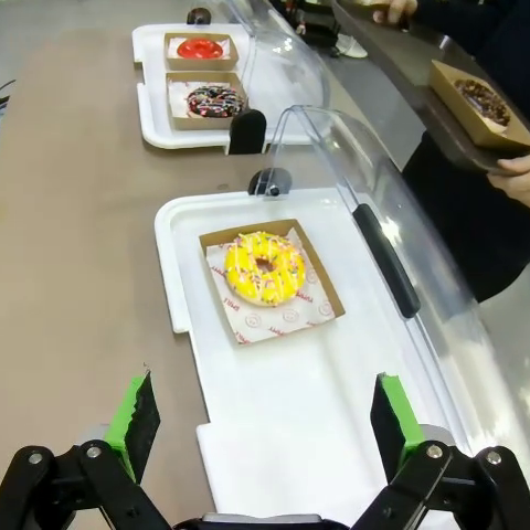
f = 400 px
<question>21 cm of clearance, enough for the yellow donut @ 263,264? (Y/N)</question>
<answer>Y.</answer>
<question>depth from camera for the yellow donut @ 263,264
Reply in plain English.</question>
<answer>Roughly 46.0 cm from the viewpoint.</answer>
